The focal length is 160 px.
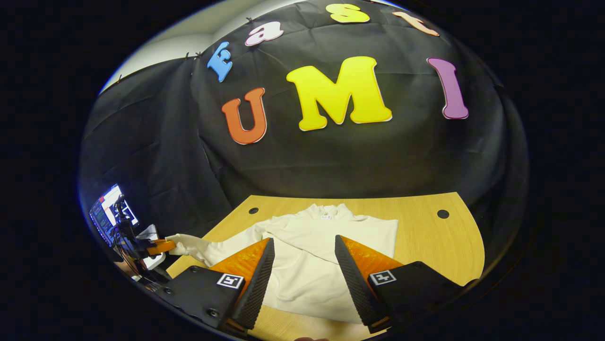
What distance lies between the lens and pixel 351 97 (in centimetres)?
45.9

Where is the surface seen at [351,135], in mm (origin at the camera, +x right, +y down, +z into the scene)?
(184, -167, 530)

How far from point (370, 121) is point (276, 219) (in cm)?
57.6

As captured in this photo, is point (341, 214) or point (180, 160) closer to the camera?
point (341, 214)

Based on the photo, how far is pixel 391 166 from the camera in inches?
20.65

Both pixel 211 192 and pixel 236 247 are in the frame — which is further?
pixel 211 192

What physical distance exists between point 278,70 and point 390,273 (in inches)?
28.92

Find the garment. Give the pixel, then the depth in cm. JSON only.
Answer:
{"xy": [307, 255], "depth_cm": 40.3}

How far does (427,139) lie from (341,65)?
43.8 cm

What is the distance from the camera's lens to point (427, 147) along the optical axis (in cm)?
42.4

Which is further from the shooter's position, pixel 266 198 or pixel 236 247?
pixel 266 198

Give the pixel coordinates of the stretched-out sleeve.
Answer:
[189, 246]

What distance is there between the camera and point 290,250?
1.445 feet

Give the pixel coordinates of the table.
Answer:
(425, 237)

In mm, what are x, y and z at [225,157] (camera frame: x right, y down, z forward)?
(-480, -121, 855)

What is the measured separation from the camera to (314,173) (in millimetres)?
677

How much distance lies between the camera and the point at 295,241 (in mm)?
477

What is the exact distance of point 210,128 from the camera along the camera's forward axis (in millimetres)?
791

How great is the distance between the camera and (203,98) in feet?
2.300

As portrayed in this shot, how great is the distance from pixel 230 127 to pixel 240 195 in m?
0.518
